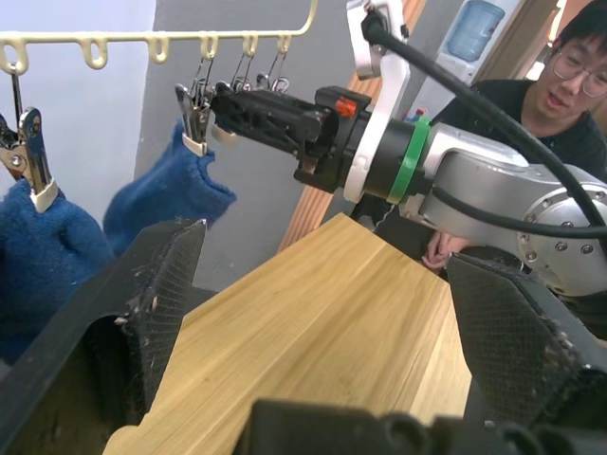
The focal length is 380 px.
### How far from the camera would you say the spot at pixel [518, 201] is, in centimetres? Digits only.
20.0

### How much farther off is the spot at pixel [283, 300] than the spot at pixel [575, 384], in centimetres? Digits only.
40.2

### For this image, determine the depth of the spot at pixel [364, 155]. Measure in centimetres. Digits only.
21.4

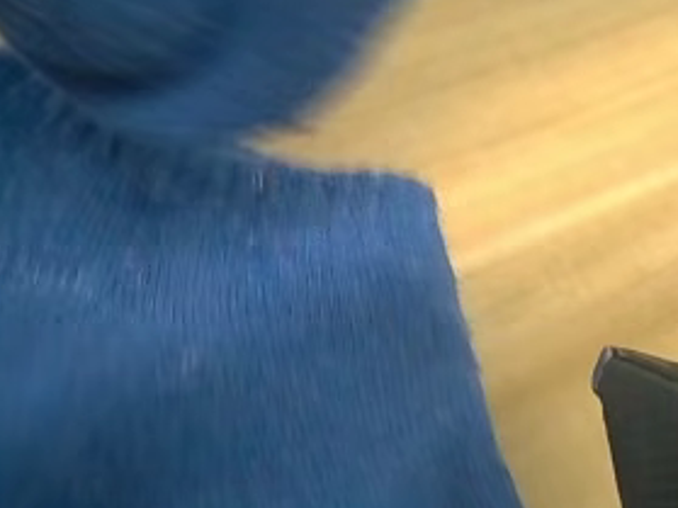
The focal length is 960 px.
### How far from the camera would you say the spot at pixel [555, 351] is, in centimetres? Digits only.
17.2

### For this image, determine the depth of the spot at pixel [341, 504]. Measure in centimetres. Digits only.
14.1

